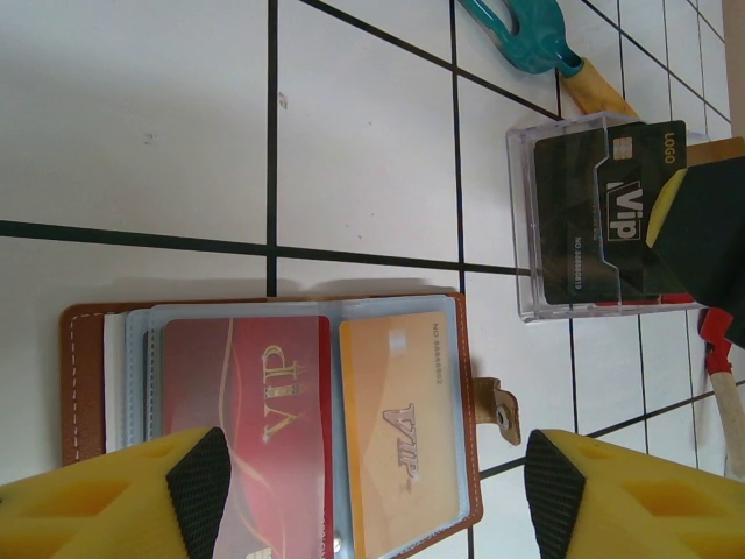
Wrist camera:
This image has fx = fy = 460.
Suppose the red credit card seen at (252, 377) gets packed so it sits right over the wallet. In the photo, does the red credit card seen at (252, 377) move right or left? -> right
If we cropped this photo down to only its left half, would the red credit card seen at (252, 377) still be in it? -> yes
